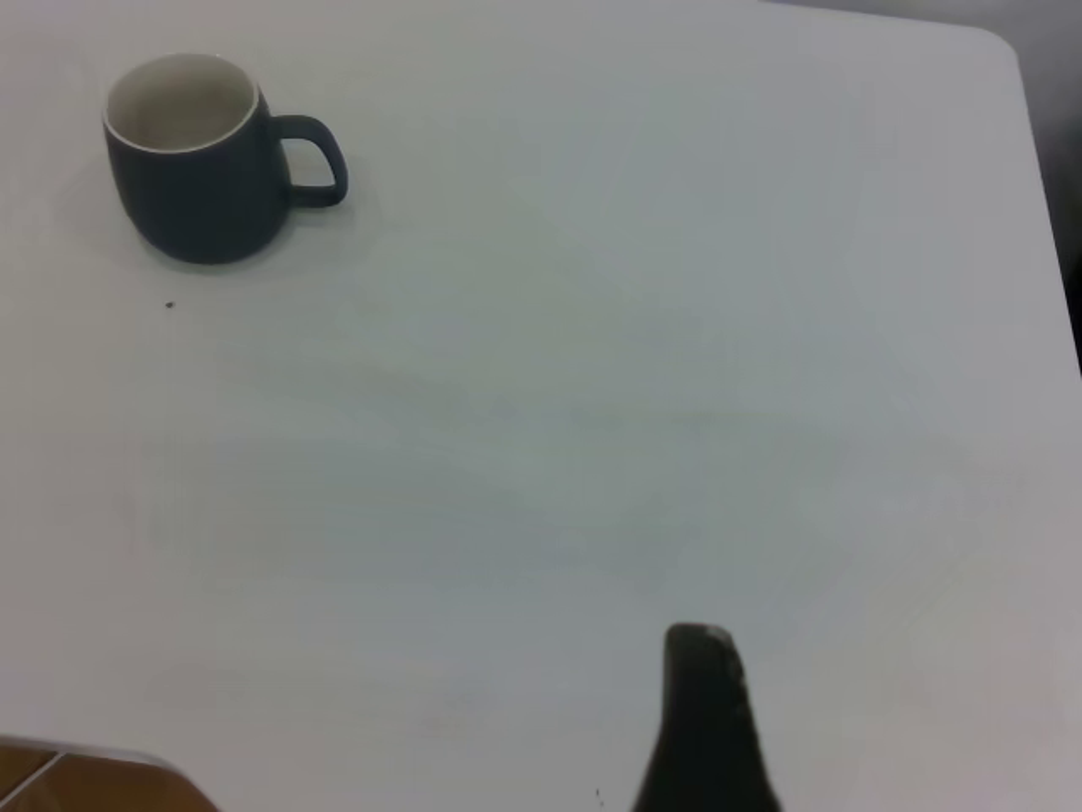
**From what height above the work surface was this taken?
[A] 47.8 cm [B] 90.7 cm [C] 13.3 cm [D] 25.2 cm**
[A] 47.8 cm

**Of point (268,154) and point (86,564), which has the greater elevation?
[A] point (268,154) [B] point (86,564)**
[A] point (268,154)

